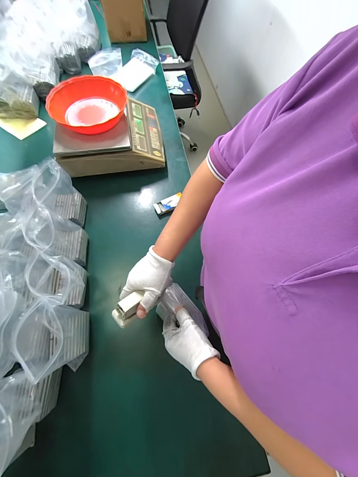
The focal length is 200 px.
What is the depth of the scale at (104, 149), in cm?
65.3
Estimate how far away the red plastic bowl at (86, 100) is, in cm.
56.7
